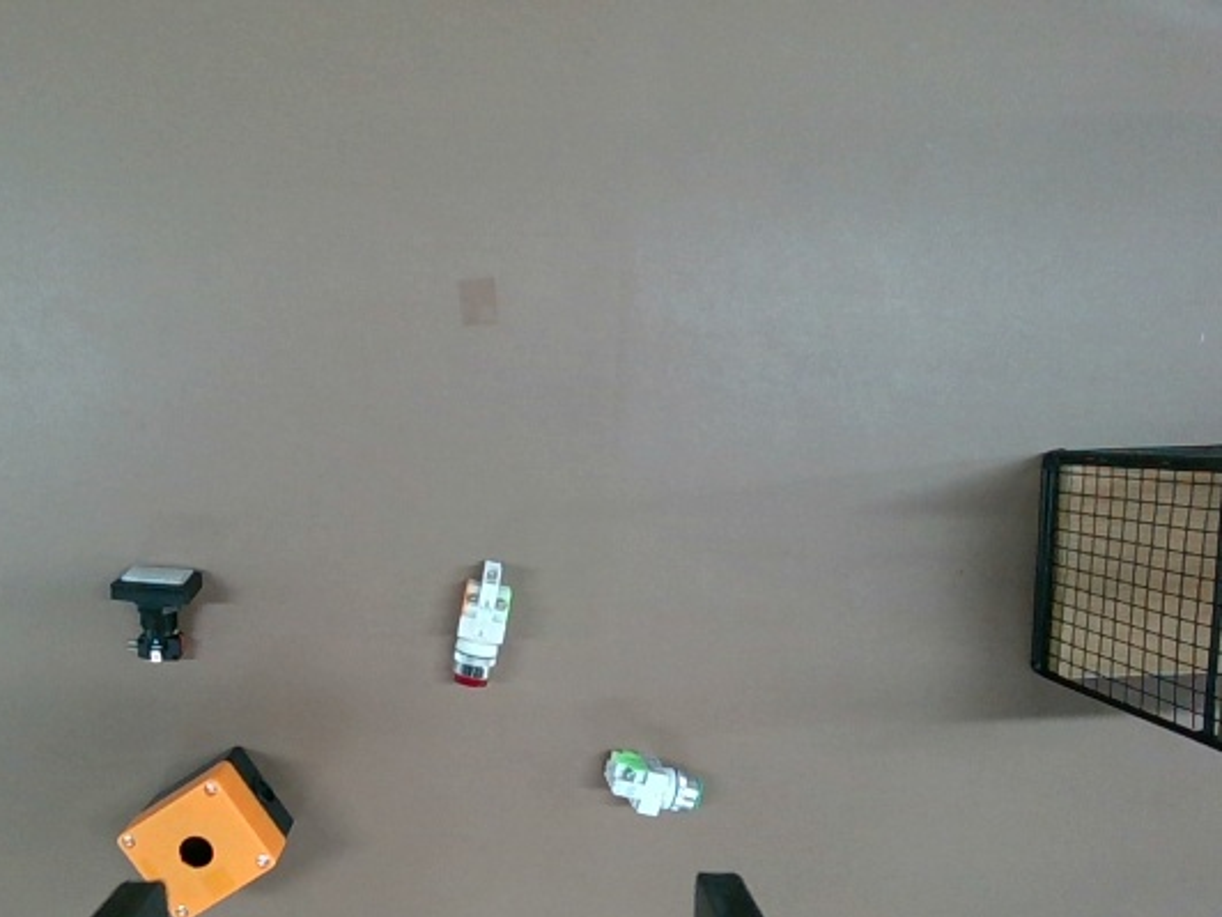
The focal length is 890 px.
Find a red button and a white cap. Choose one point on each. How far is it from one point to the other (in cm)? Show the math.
Red button: at (481, 623), depth ≈ 57.9 cm
White cap: at (155, 607), depth ≈ 57.5 cm
Offset in the image plane ≈ 21.1 cm
Depth offset = 57.9 - 57.5 = 0.4 cm
Total distance = √(offset in the image plane² + depth offset²) = √(21.1² + 0.4²) = 21.1 cm
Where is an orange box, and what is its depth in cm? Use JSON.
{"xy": [200, 840], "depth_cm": 56.9}
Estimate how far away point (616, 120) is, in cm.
56.7
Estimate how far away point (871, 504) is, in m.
0.610
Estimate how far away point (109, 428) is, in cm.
58.7
